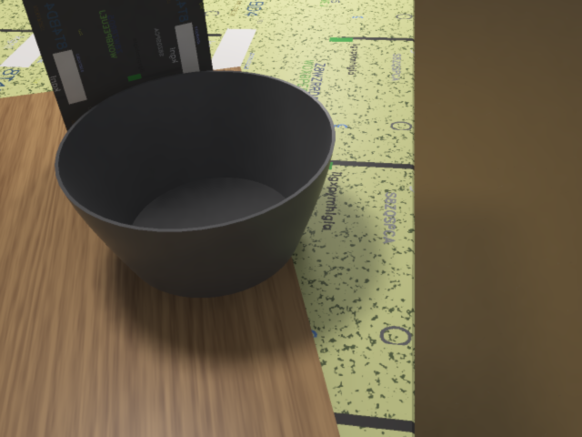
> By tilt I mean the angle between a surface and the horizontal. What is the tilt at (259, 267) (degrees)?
71
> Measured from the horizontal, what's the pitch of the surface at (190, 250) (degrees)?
75
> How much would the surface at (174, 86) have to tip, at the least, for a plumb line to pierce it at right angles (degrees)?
79
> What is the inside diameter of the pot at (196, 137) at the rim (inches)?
8
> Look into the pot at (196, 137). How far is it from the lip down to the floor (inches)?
4
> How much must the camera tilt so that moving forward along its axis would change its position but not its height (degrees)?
42
